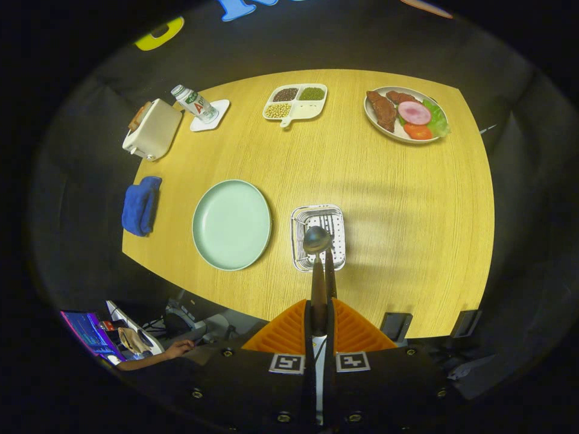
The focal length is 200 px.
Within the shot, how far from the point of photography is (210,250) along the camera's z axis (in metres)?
0.423

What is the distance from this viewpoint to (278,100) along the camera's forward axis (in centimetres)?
44.3

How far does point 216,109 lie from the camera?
0.515m

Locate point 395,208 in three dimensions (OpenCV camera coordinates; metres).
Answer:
(0.191, -0.020, 0.322)

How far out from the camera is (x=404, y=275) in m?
0.293

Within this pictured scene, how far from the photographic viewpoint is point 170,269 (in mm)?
473

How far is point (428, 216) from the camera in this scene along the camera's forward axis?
298 millimetres

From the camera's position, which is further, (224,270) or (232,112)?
(232,112)

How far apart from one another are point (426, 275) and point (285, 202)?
317 millimetres

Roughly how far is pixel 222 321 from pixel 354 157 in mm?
1477

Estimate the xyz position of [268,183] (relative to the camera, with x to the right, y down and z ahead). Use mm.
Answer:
(-46, -82, 418)

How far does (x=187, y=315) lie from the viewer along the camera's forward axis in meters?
0.912

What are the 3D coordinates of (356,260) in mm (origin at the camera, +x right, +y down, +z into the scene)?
(118, 89, 328)

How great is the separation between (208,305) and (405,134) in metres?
1.226

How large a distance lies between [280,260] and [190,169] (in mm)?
399

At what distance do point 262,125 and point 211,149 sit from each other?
16.0 cm

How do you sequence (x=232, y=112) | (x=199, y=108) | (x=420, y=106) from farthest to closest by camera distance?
(x=232, y=112) > (x=199, y=108) > (x=420, y=106)

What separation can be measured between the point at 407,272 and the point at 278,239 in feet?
0.832

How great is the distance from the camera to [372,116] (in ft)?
1.146

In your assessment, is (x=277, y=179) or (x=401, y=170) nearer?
(x=401, y=170)

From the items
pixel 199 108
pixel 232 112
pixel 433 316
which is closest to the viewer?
pixel 433 316

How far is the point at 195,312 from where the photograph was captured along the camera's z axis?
915 millimetres

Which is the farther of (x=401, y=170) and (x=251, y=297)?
(x=251, y=297)
